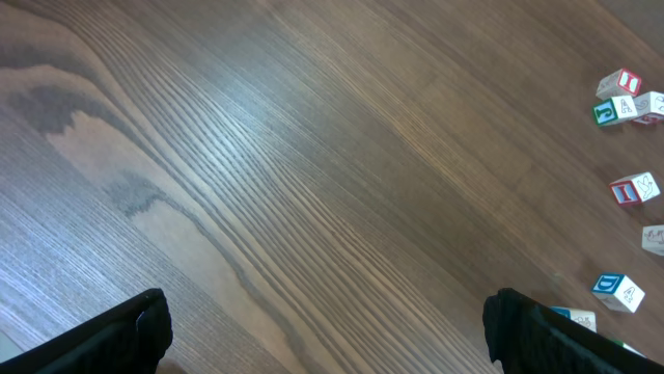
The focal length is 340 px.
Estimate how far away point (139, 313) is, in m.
0.081
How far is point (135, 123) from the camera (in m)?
0.359
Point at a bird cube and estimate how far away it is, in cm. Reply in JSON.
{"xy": [620, 295], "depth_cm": 36.7}
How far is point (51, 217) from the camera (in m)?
0.330
